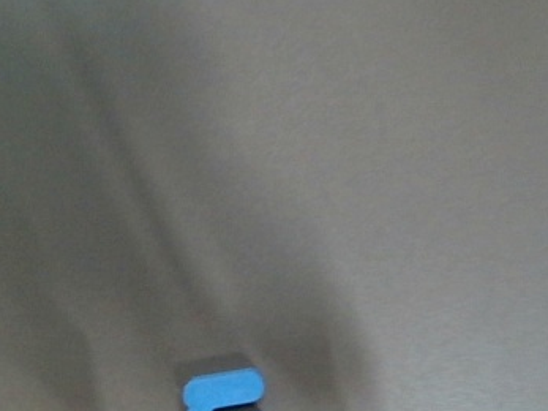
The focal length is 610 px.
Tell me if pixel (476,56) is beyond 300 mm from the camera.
no

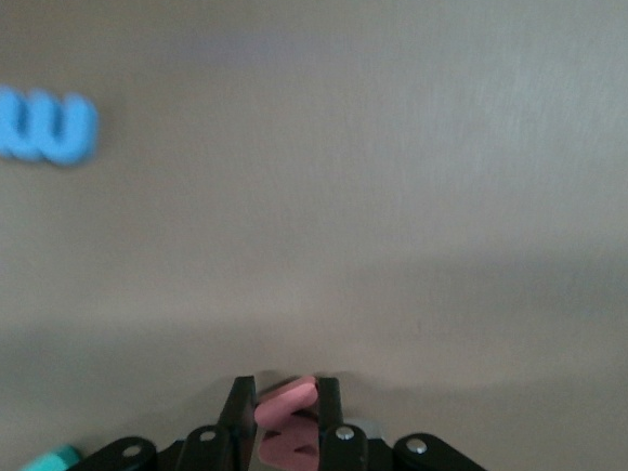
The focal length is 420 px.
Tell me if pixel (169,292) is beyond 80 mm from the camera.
yes

